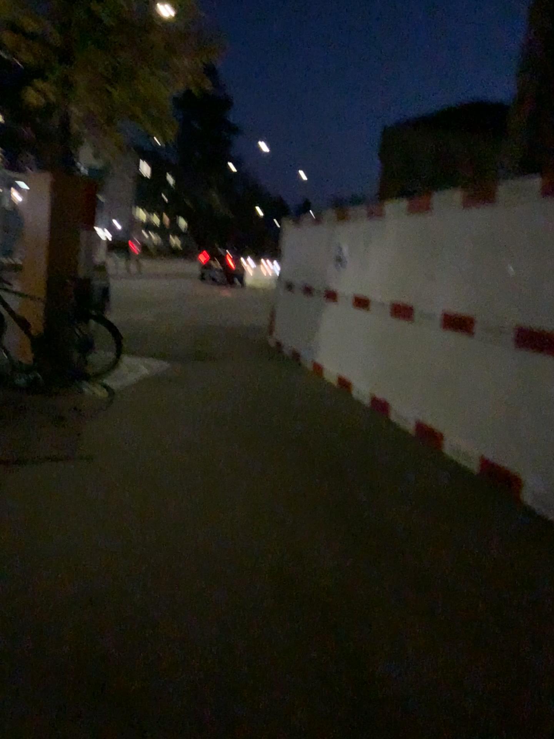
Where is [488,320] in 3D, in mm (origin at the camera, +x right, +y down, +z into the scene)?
(1570, -304, 4559)

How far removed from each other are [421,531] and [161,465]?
1.68m

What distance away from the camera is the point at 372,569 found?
294 centimetres

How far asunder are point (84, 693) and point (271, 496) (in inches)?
75.2

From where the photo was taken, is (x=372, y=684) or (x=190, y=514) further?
(x=190, y=514)

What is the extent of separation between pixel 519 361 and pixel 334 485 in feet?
4.97

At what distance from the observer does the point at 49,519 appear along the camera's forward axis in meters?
3.05

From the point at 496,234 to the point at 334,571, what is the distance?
282 centimetres

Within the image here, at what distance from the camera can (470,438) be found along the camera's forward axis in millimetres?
4676

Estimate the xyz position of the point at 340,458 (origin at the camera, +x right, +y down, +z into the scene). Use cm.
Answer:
(48, 73, 460)

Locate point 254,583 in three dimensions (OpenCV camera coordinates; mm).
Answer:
(-96, 960, 2664)

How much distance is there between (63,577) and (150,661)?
661mm

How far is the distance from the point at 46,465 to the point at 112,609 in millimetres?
1659

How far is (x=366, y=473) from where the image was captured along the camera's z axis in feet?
14.2

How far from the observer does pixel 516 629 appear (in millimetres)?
2533

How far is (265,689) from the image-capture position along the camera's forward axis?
79.6 inches

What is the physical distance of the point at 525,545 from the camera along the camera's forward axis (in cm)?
340

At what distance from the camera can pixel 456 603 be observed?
8.84ft

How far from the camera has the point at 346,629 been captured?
241 cm
